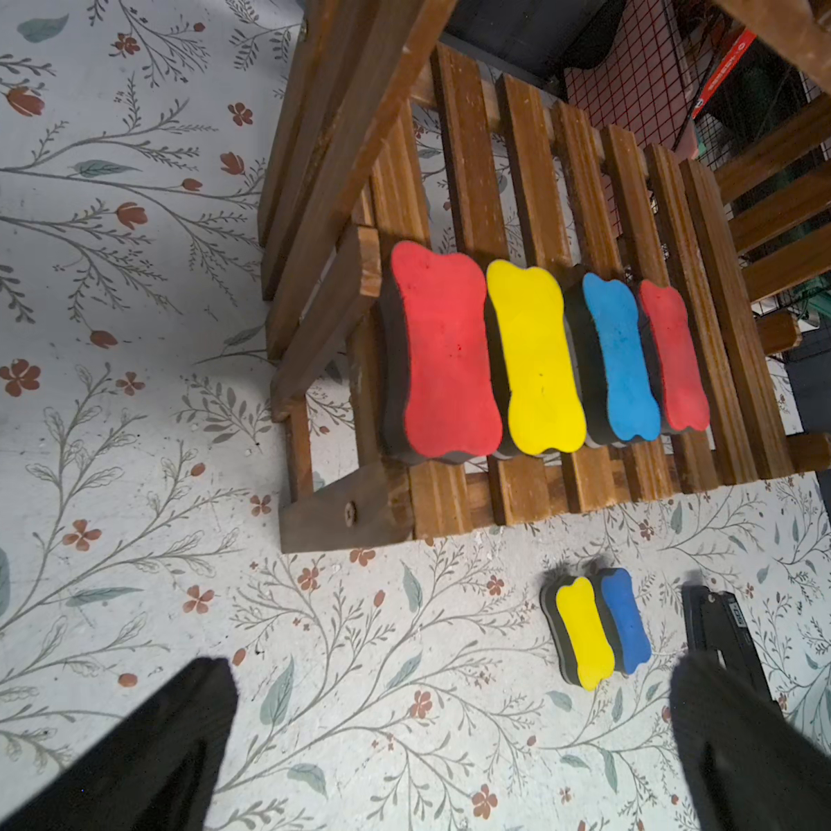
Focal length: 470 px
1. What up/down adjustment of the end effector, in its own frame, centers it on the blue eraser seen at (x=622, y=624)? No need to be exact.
8 inches down
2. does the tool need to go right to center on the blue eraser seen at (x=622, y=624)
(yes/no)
yes
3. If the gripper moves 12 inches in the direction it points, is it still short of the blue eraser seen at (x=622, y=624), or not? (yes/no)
no
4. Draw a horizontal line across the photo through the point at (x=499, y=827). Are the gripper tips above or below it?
above
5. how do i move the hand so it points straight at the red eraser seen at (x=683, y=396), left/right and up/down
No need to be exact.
4 inches to the right, then 0 inches up
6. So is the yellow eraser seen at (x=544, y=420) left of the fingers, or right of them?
right
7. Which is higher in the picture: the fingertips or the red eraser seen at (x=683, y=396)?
the red eraser seen at (x=683, y=396)
